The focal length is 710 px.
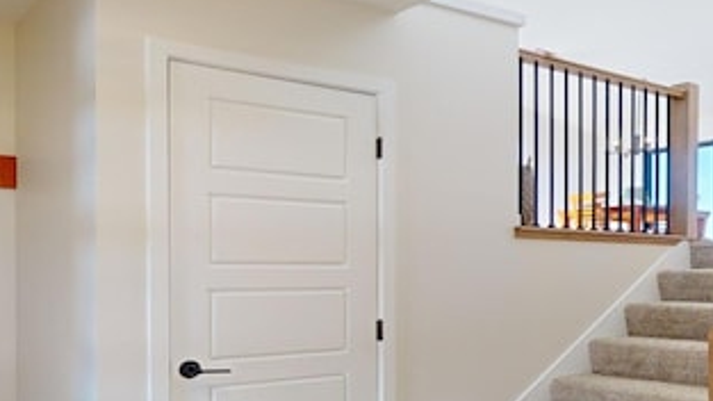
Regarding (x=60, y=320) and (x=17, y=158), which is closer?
(x=60, y=320)

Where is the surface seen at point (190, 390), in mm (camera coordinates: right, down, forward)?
(-620, 711, 2544)

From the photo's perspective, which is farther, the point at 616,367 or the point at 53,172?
the point at 616,367

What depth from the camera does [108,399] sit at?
2.32 metres

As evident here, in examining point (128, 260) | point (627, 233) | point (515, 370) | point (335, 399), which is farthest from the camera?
point (627, 233)

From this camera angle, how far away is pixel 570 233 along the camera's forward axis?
4139 millimetres

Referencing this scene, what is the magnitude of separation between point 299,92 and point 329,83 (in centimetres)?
16

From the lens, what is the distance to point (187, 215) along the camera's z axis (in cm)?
260

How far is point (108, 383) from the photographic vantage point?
2.33 metres

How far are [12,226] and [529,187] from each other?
2.84 metres

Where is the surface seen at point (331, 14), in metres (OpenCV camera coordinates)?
(-0.13, -0.78, 3.14)

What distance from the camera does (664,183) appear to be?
4941mm

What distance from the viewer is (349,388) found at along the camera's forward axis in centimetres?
305

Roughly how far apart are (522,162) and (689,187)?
1287 millimetres

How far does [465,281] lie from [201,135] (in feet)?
5.22

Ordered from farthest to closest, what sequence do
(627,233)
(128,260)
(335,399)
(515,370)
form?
(627,233) > (515,370) > (335,399) > (128,260)

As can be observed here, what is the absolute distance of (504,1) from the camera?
6.01m

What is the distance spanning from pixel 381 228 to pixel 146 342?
1218 mm

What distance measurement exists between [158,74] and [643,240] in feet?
10.5

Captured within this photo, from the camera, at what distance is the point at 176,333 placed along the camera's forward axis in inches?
99.5

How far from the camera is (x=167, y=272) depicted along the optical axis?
2.51 metres

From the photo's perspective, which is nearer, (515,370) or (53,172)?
(53,172)

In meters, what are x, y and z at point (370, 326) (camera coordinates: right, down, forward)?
(0.05, 0.56, 3.15)
